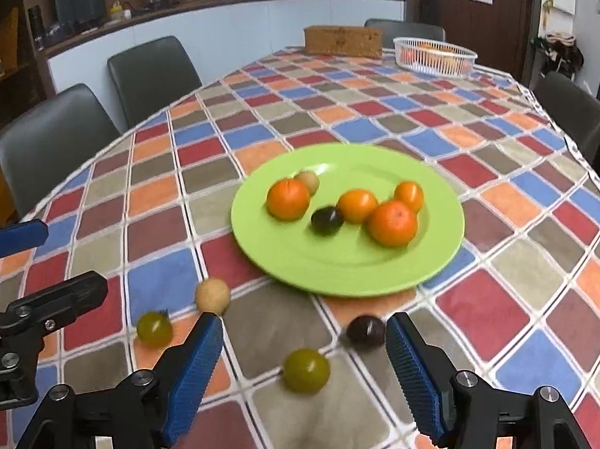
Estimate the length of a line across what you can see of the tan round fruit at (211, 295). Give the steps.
True span: about 2.7 cm
Opposite edges: (194, 292), (230, 299)
Apparent span = sqrt((230 - 194)^2 + (299 - 292)^2) = 37 px
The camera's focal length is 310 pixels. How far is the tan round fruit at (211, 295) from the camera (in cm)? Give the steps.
Depth = focal length * true span / apparent span = 310 * 2.7 / 37 = 22.6 cm
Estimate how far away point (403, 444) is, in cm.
14.7
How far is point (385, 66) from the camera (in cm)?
77.3
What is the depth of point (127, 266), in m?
0.264
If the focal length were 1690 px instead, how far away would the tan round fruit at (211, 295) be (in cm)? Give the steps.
Depth = focal length * true span / apparent span = 1690 * 2.7 / 37 = 123.3 cm
